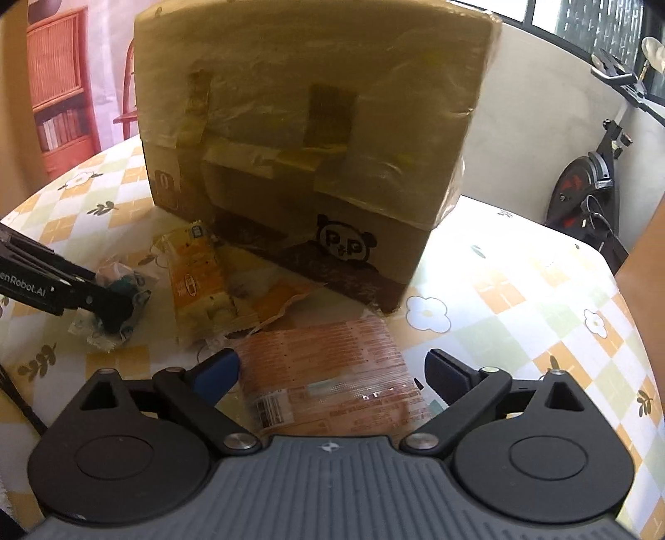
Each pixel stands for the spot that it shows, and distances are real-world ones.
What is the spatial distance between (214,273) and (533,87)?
1.580 m

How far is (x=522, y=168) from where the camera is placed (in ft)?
4.215

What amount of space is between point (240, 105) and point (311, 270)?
137mm

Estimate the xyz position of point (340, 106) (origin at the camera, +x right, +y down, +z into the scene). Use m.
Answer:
(0.006, -0.094, 0.154)

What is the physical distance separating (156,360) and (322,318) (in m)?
0.126

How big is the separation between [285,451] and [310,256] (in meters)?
0.190

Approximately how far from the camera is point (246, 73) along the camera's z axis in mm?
162

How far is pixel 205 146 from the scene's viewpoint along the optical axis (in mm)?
205

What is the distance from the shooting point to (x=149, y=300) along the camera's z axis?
0.724 feet

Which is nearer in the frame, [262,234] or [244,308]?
[244,308]

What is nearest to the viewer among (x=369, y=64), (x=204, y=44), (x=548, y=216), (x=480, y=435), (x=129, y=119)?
(x=480, y=435)

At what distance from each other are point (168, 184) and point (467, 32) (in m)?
0.287

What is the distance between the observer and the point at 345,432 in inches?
5.06

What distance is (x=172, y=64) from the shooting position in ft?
0.586

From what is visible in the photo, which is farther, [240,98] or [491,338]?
[491,338]

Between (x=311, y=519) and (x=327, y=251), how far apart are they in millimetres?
197

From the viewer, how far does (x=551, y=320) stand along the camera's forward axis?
24.9 centimetres

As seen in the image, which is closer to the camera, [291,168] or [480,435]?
[480,435]

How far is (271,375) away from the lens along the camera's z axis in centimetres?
14.9

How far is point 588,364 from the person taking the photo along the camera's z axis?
0.211 meters

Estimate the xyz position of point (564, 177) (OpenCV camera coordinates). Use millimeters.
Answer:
(1093, -461, 1078)

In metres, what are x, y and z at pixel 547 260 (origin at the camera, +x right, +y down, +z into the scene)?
(0.279, -0.021, 0.326)

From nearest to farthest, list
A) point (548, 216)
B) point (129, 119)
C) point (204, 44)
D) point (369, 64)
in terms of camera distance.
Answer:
point (369, 64) < point (204, 44) < point (129, 119) < point (548, 216)
